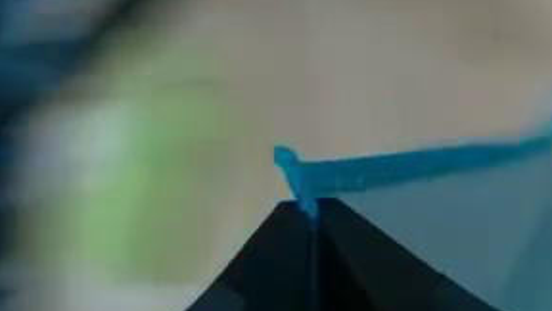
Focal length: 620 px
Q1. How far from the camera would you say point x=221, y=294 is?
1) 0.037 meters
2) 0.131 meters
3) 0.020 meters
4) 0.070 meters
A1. 4)

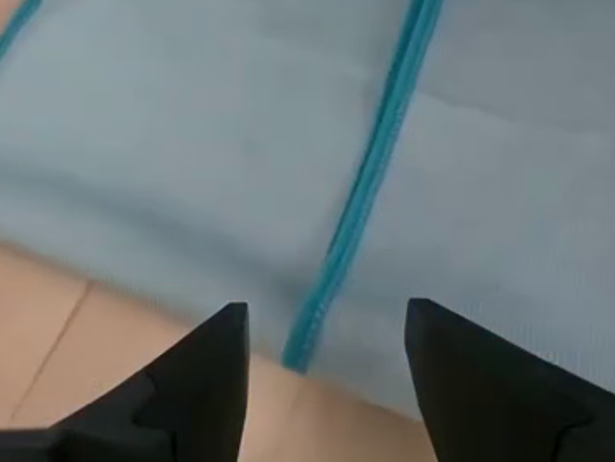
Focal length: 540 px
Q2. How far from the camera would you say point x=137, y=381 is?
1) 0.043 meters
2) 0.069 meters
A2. 2)

